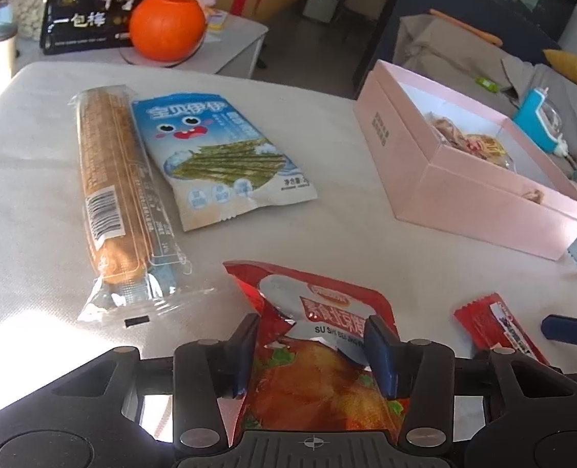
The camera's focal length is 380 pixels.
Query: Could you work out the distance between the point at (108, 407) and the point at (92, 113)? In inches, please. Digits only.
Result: 7.8
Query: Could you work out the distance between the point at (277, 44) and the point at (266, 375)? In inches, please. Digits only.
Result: 110.5
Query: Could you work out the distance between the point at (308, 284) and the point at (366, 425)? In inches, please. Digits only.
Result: 2.5
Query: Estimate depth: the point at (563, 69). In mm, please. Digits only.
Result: 1308
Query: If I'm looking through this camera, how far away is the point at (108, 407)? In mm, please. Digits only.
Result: 65
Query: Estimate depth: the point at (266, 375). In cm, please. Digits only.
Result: 12.4
